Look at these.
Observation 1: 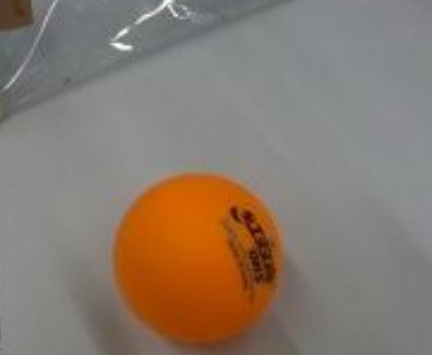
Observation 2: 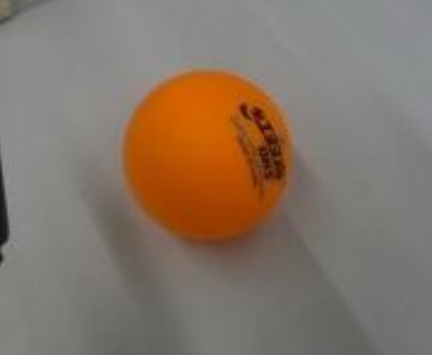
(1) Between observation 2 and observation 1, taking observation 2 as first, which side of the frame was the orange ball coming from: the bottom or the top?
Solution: the top
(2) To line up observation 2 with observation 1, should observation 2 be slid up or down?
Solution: down
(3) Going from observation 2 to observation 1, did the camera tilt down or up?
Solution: up
